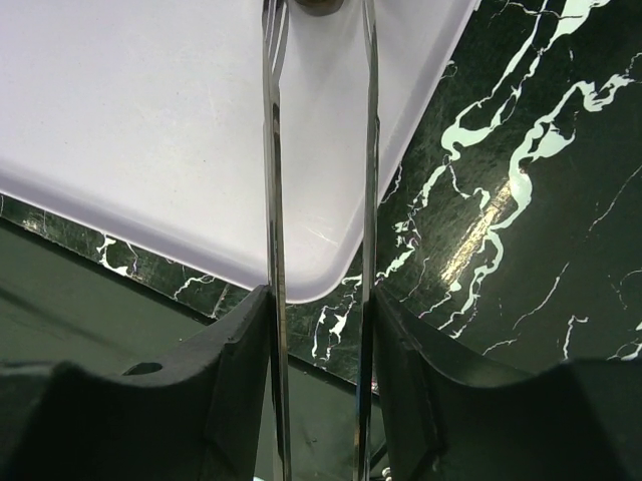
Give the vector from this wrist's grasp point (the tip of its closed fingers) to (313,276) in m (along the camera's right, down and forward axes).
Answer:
(-0.006, 0.000, 0.100)

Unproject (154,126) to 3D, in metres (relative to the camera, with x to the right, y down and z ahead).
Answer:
(-0.096, -0.067, 0.221)

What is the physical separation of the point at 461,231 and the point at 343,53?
0.121 m

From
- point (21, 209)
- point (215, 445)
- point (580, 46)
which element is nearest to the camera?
point (215, 445)

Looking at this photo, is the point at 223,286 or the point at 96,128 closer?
the point at 96,128

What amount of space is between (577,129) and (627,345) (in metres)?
0.151

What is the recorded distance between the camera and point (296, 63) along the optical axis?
0.203m

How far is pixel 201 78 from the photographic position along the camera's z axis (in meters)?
0.209

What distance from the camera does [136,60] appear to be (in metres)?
0.208

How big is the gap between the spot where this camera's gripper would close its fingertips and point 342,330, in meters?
0.125

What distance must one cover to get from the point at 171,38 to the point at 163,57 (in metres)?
0.011

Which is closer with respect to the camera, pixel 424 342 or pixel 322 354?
pixel 424 342

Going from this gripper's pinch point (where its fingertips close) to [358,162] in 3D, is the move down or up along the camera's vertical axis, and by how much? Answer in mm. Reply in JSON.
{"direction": "up", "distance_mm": 65}

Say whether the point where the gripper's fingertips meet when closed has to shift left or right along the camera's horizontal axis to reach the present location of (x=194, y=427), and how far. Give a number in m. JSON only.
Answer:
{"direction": "left", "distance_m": 0.019}

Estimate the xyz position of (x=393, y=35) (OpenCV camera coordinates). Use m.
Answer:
(0.034, -0.105, 0.195)

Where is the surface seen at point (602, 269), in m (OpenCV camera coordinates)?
(0.169, 0.015, 0.236)

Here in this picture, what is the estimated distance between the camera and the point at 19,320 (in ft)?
0.922

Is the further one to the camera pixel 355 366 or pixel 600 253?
pixel 355 366

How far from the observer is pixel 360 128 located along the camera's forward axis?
0.213m

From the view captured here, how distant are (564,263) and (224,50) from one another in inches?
9.06

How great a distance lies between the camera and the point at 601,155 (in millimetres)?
211

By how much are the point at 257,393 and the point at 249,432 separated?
13 millimetres

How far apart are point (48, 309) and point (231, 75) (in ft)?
0.693

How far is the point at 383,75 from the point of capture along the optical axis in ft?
0.664

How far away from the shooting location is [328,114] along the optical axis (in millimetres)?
212

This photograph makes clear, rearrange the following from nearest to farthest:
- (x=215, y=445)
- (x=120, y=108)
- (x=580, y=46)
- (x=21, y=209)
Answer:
(x=215, y=445)
(x=580, y=46)
(x=120, y=108)
(x=21, y=209)

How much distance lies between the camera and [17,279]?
0.880 ft
